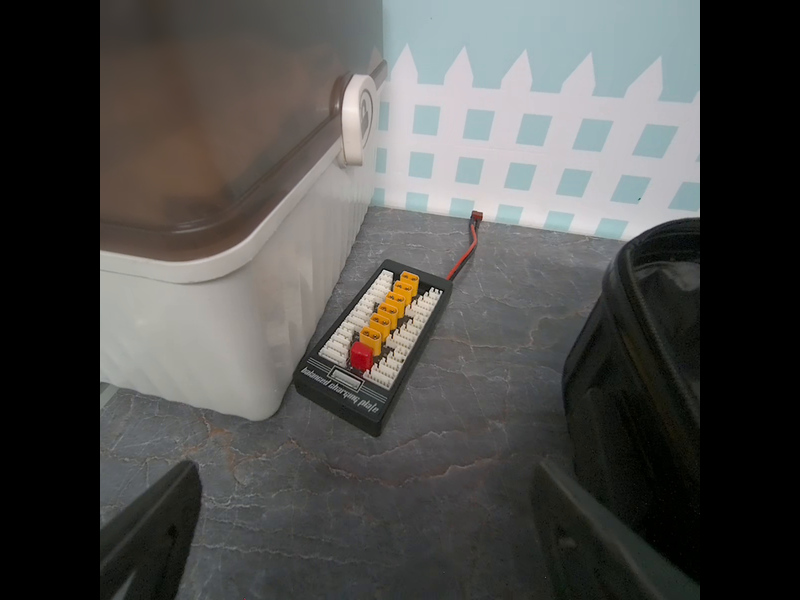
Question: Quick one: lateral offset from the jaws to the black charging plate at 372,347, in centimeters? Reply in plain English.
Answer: Roughly 0.8 cm to the right for the black charging plate at 372,347.

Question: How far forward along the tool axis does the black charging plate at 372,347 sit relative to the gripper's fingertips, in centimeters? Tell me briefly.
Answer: 13.0 cm or so.

